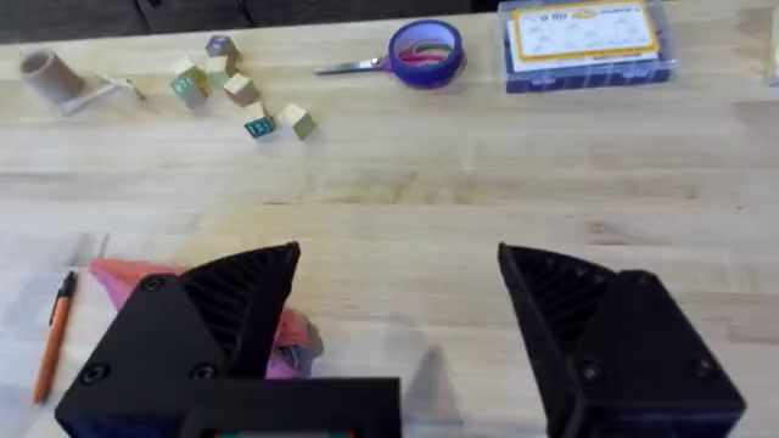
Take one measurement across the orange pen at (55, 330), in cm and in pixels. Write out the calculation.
Physical span ~ 14.3 cm
Edge pixels: (38, 401), (70, 271)
Apparent span = sqrt((70 - 38)**2 + (401 - 271)**2) = 134 px
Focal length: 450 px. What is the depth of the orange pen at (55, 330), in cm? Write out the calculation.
Depth = focal length * physical span / apparent span = 450 * 14.3 / 134 = 48.0 cm
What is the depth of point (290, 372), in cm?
41.6
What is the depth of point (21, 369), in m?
0.488
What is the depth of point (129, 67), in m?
0.708
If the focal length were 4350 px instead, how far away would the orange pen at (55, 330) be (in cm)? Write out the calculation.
Depth = focal length * physical span / apparent span = 4350 * 14.3 / 134 = 464.2 cm
